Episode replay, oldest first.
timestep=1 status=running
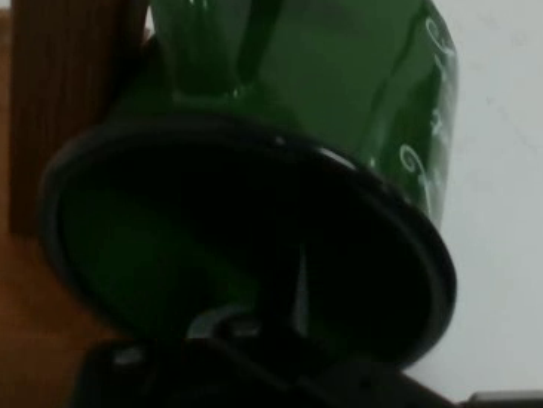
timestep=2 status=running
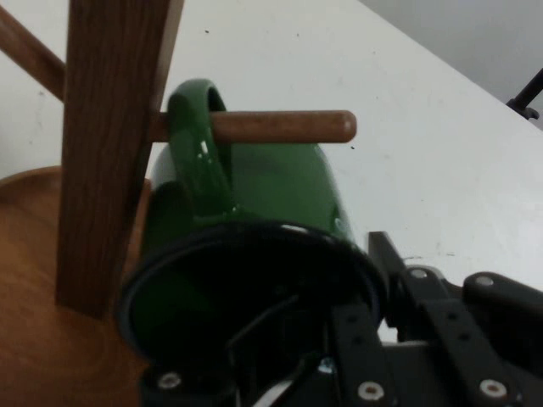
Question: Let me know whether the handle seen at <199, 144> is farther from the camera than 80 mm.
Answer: Yes

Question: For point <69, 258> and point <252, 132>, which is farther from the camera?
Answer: Point <69, 258>

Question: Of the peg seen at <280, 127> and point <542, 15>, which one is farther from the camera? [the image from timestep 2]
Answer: Point <542, 15>

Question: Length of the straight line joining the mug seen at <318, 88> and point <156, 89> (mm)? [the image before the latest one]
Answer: 32 mm

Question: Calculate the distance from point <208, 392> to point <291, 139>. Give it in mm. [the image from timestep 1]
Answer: 50 mm

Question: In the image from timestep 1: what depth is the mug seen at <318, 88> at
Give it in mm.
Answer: 173 mm

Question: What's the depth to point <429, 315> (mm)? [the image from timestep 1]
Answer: 193 mm

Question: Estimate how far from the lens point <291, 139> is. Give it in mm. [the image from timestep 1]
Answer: 161 mm

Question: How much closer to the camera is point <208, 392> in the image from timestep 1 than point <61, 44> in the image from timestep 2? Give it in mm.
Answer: 229 mm

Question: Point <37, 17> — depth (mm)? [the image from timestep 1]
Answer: 183 mm

